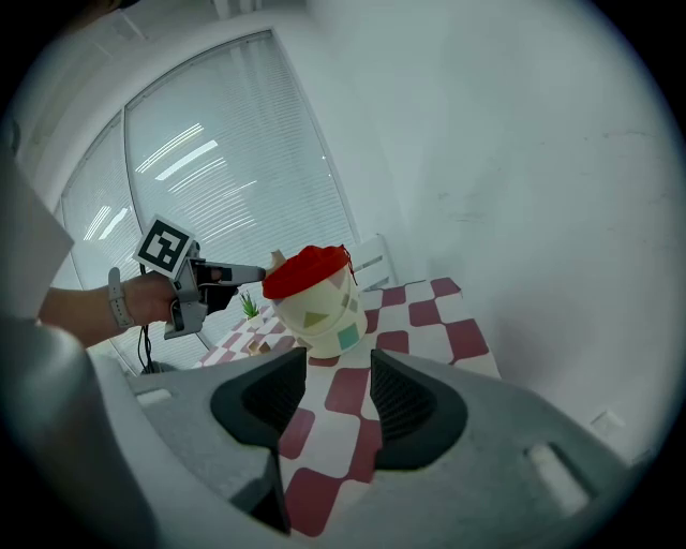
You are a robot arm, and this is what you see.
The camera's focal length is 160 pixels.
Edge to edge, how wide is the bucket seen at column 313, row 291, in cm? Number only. 16.0
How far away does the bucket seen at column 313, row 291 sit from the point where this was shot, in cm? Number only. 26.6
